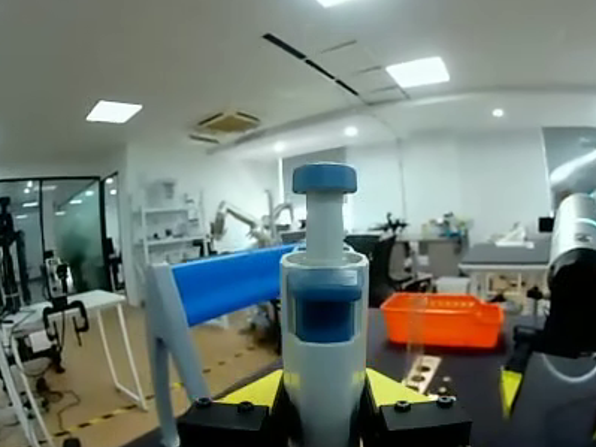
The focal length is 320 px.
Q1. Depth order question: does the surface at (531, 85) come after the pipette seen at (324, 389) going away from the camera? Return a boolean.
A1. True

